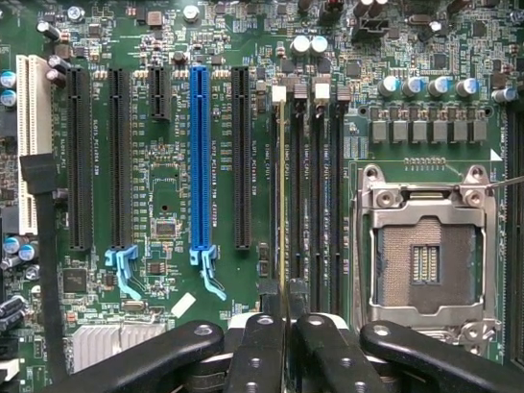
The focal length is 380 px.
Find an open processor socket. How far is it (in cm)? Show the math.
Location: (422, 258)
Edge pixels: (353, 258), (495, 258)
Size in pixels = 495 - 353 = 142 px
True size ~ 7.7 cm
Depth = focal length * true size / size in pixels = 380 * 7.7 / 142 = 20.6 cm
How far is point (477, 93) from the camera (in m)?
0.20
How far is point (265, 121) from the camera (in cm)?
19.6
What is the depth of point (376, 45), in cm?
19.7
